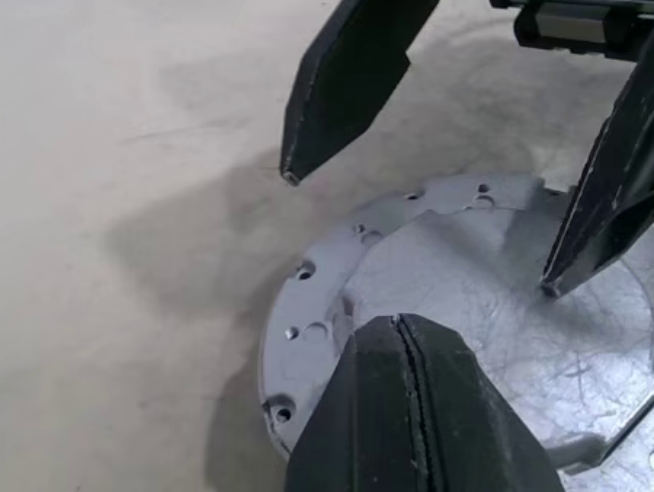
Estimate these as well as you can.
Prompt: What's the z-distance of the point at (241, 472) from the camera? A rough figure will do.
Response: approximately 0.12 metres

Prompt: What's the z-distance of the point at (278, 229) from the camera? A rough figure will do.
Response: approximately 0.17 metres

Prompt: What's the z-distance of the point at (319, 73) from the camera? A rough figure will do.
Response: approximately 0.14 metres

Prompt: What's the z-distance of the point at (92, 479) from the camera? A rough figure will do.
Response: approximately 0.12 metres

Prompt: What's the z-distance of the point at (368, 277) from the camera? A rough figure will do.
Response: approximately 0.12 metres

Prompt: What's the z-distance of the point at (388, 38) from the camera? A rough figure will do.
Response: approximately 0.15 metres

